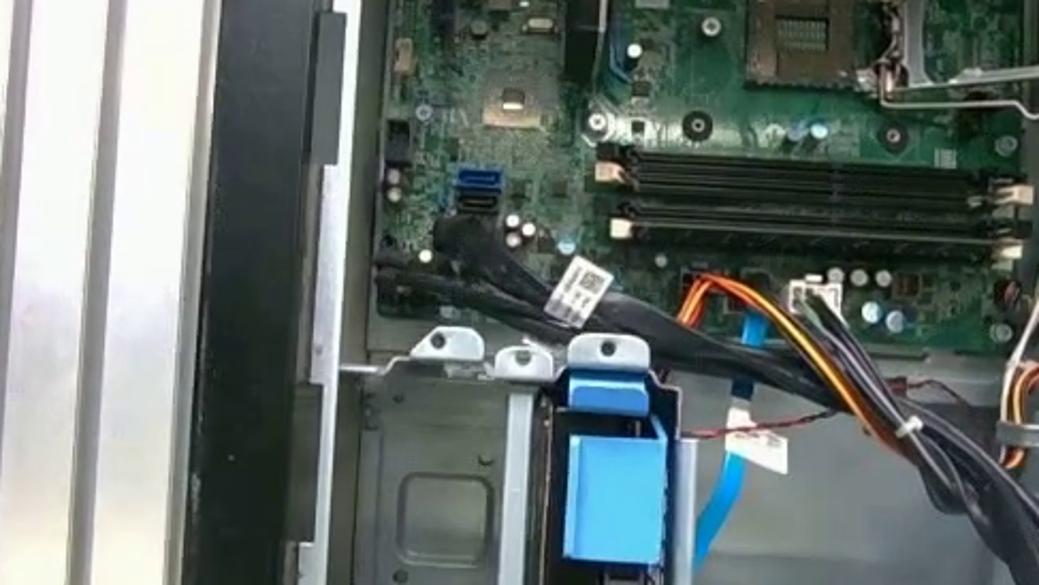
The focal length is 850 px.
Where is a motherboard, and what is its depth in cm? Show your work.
Pixel: (688, 48)
Opposite edges: (390, 51), (1018, 91)
Size in the image = √((1018 - 390)² + (91 - 51)²) = 629 px
Real size ≈ 23.5 cm
Depth = focal length × real size / size in the image = 850 × 23.5 / 629 = 31.8 cm
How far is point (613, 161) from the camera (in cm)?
30.5
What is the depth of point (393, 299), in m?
0.32
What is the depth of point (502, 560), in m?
0.18
